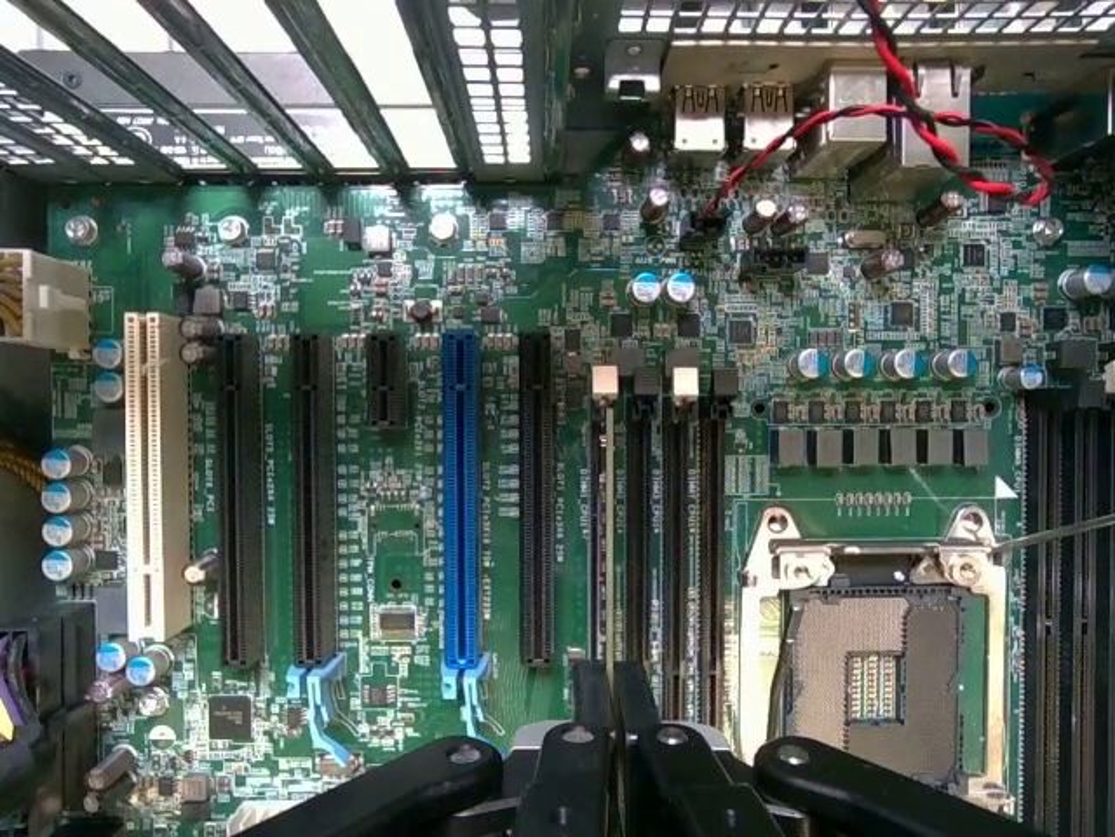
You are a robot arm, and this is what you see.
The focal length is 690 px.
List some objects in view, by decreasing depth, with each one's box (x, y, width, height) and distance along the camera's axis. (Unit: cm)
- black PCIe slot: [624, 398, 31, 266], 19.2 cm
- black PCIe slot: [660, 403, 30, 315], 19.2 cm
- black PCIe slot: [699, 401, 31, 326], 19.0 cm
- black PCIe slot: [519, 333, 37, 335], 18.9 cm
- silver capacitor: [85, 745, 53, 47], 18.8 cm
- green motherboard: [51, 167, 1057, 668], 18.6 cm
- silver capacitor: [880, 349, 40, 33], 18.6 cm
- silver capacitor: [831, 347, 40, 35], 18.6 cm
- silver capacitor: [1058, 265, 57, 35], 18.6 cm
- silver capacitor: [930, 349, 44, 33], 18.6 cm
- black PCIe slot: [216, 335, 49, 331], 18.5 cm
- silver capacitor: [787, 347, 41, 35], 18.5 cm
- blue PCIe slot: [443, 331, 38, 367], 18.5 cm
- black RAM slot: [366, 333, 43, 98], 18.4 cm
- silver capacitor: [861, 249, 43, 32], 18.4 cm
- black PCIe slot: [291, 335, 47, 331], 18.3 cm
- silver capacitor: [639, 185, 32, 38], 18.2 cm
- silver capacitor: [742, 199, 37, 36], 18.1 cm
- white PCI slot: [124, 312, 68, 330], 17.6 cm
- red and black wire: [702, 0, 352, 216], 8.5 cm

